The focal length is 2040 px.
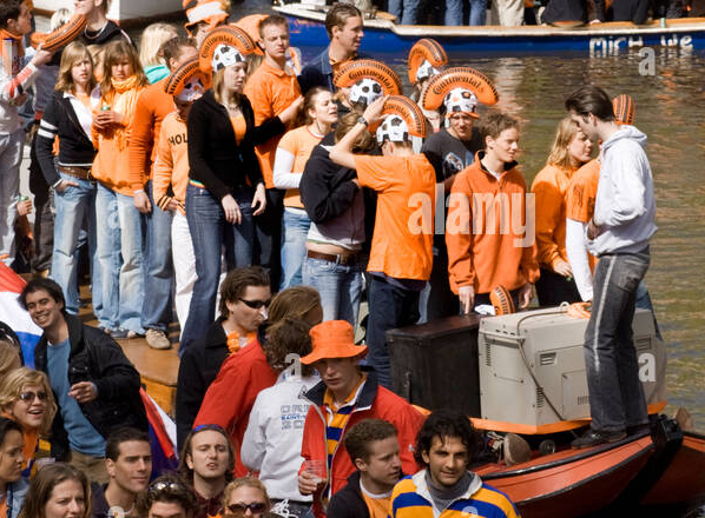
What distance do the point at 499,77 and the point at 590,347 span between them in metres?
13.3

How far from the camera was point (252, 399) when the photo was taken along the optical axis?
340 inches

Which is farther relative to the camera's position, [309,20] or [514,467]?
[309,20]

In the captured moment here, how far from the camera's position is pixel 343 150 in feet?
32.7

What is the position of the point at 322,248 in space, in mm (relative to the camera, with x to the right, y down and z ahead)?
(-151, -51, 10363)

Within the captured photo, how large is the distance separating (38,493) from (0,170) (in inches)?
240

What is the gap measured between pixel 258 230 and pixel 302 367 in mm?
2702

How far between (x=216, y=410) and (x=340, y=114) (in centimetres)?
228

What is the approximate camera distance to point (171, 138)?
1098 centimetres

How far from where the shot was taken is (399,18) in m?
24.2

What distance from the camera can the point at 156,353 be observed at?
36.8 ft

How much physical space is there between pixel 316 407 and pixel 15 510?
1.75 m

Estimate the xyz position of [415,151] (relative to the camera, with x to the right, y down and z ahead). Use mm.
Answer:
(317, -542, 10284)

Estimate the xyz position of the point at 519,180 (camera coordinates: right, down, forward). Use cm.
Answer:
(81, -38, 987)

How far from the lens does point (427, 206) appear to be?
9904 millimetres

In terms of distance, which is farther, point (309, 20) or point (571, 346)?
point (309, 20)

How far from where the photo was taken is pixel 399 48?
23.5 metres

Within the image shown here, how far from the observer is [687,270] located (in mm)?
15448

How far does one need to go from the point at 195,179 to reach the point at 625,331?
2.58 meters

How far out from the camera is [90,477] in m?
9.52

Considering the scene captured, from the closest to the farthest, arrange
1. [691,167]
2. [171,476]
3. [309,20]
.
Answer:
[171,476]
[691,167]
[309,20]

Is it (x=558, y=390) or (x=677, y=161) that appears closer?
(x=558, y=390)

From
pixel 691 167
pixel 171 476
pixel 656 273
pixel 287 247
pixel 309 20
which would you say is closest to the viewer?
pixel 171 476
